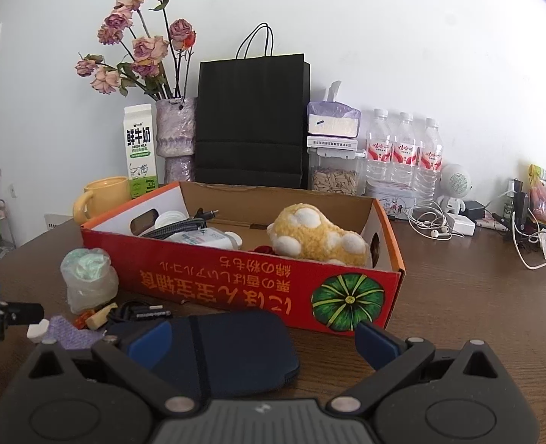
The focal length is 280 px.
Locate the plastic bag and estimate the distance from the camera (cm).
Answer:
(88, 279), 21.5 cm

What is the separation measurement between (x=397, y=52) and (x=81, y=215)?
0.759m

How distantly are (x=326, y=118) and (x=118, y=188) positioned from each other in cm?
41.6

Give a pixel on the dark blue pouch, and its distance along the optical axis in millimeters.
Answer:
(225, 351), 172 millimeters

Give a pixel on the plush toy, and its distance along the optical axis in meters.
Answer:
[316,235], 0.264 meters

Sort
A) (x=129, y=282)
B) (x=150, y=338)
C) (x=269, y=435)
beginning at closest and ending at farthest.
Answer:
(x=269, y=435) → (x=150, y=338) → (x=129, y=282)

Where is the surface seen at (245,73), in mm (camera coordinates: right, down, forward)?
(-58, -333, 567)

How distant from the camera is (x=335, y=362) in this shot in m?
0.199

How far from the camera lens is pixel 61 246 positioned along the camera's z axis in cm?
38.1

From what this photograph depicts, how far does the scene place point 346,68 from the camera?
1.952 feet

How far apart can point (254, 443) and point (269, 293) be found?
7.43 inches

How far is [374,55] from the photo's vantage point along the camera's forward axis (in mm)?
564

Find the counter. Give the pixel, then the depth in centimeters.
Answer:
[483, 284], 31.0 centimeters

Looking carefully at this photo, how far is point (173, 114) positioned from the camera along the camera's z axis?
614mm

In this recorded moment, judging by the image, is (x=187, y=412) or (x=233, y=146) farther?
(x=233, y=146)

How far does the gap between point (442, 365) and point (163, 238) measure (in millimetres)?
296

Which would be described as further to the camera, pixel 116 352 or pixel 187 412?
pixel 116 352

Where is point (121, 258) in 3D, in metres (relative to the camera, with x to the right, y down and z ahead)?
(-0.155, 0.034, 0.258)

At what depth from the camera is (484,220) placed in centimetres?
55.9

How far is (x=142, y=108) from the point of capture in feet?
2.007

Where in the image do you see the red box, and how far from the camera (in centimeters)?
[240, 280], 23.0 centimeters

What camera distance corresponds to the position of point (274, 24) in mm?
595
